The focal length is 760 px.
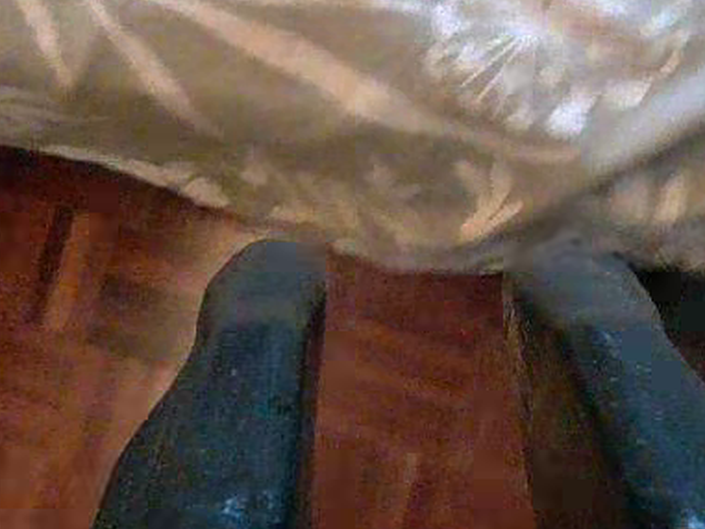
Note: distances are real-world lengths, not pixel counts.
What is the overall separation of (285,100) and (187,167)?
0.14 meters

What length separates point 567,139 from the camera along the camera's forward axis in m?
0.25

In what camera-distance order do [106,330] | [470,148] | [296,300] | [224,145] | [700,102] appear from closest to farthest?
[296,300] → [700,102] → [470,148] → [224,145] → [106,330]

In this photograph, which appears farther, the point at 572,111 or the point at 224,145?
the point at 224,145

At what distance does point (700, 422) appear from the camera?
6.2 centimetres

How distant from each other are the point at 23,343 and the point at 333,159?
2.002 feet

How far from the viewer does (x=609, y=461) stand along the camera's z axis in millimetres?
62

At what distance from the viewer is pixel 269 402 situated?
0.07m

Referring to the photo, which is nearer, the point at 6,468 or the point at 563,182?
the point at 563,182

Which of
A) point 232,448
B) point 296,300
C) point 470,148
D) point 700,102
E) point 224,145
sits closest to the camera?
point 232,448

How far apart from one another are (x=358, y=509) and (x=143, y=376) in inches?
9.76

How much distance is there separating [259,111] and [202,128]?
32mm

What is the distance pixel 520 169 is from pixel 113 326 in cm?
59.2

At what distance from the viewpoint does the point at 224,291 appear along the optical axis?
8.7 cm

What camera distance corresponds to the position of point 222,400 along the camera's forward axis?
0.213 feet

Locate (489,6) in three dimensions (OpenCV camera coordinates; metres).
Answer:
(0.046, -0.087, 0.246)

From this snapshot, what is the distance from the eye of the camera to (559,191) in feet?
0.84

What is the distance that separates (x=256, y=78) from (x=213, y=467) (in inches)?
9.49

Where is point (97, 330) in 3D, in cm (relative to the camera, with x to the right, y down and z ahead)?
(-26.2, 6.7, 76.4)

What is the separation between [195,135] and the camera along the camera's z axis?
0.32 metres

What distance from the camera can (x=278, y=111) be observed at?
286 mm

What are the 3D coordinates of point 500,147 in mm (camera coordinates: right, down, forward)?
(51, -41, 257)

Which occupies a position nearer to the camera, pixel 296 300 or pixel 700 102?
pixel 296 300
